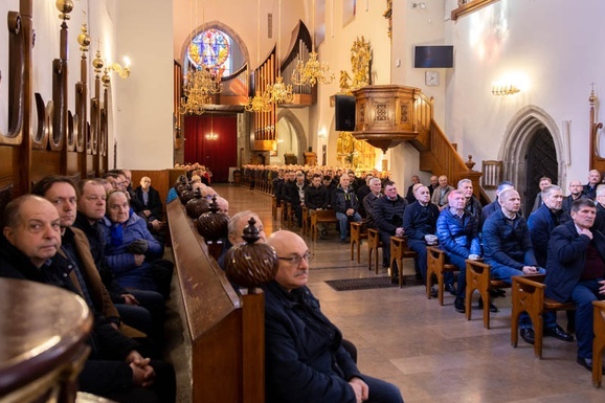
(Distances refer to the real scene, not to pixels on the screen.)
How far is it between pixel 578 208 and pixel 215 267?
2.87 metres

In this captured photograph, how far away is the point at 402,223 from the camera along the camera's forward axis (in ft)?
22.5

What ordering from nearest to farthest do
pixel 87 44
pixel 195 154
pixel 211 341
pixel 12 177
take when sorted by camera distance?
pixel 211 341 < pixel 12 177 < pixel 87 44 < pixel 195 154

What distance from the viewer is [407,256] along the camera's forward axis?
6.07m

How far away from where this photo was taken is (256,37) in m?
25.9

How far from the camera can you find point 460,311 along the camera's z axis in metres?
5.08

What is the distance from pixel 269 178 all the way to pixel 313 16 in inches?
303

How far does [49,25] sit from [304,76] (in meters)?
11.3

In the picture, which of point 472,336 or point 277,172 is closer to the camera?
point 472,336

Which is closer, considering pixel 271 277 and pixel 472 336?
pixel 271 277

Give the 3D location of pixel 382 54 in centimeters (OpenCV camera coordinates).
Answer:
(229, -419, 1480)

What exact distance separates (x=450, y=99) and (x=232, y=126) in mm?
17617

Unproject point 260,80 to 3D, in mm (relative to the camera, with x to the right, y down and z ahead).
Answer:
(-1978, -5695, 24602)

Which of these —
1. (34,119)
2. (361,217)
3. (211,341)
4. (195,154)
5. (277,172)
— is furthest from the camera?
(195,154)

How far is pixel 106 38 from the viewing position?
27.1 ft

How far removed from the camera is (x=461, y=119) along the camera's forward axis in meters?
11.9

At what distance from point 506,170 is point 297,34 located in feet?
48.8

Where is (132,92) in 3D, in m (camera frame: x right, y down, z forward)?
(-3.09, -1.99, 9.69)

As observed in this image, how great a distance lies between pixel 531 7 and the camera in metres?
9.38

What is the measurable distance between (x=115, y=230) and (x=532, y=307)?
3183 millimetres

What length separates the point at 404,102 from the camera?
1077cm

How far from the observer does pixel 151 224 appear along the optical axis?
6525 mm

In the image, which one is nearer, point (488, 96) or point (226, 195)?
point (488, 96)
